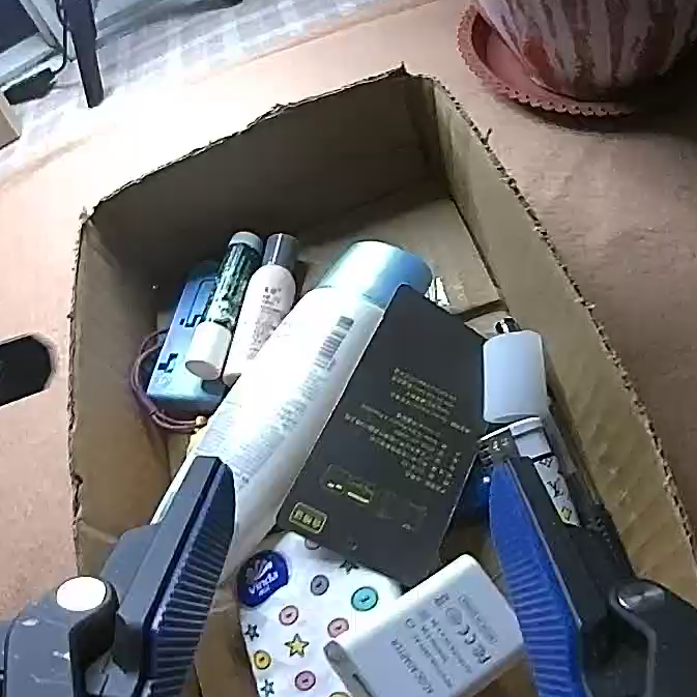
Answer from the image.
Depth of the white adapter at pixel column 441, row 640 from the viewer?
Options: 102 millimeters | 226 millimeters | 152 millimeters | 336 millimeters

152 millimeters

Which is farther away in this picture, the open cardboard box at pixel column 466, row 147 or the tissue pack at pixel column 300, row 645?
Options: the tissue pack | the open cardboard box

the open cardboard box

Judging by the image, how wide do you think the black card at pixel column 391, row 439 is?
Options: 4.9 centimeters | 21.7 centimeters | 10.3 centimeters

4.9 centimeters

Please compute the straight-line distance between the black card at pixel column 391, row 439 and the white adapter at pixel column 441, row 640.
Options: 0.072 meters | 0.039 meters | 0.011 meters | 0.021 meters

0.072 meters

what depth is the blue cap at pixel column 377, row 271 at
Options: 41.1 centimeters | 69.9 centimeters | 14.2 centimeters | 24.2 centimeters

24.2 centimeters

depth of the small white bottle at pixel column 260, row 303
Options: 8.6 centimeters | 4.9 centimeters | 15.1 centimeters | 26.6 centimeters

26.6 centimeters

